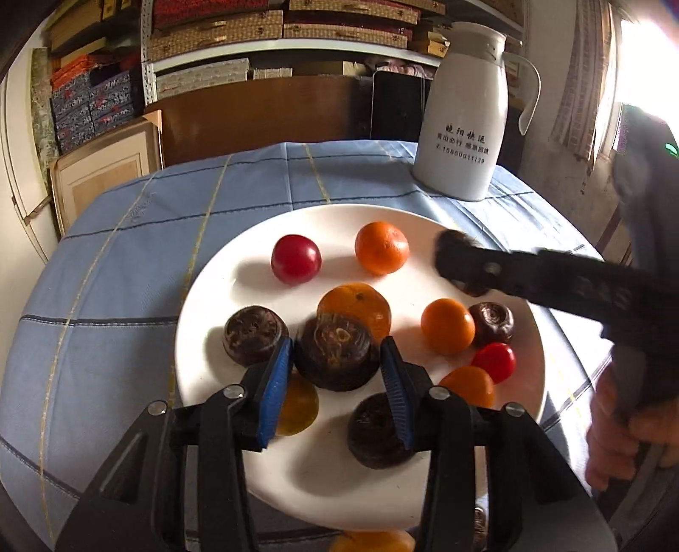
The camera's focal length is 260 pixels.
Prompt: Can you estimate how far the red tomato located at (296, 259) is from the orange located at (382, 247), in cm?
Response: Roughly 6.6 centimeters

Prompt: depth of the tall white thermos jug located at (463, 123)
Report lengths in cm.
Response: Roughly 29.6 centimeters

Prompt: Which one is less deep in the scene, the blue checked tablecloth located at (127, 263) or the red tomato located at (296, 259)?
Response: The red tomato

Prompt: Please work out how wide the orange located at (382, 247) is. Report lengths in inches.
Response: Roughly 1.7 inches

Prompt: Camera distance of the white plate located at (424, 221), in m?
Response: Roughly 0.244 meters

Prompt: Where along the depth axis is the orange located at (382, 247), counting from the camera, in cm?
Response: Roughly 19.9 centimeters

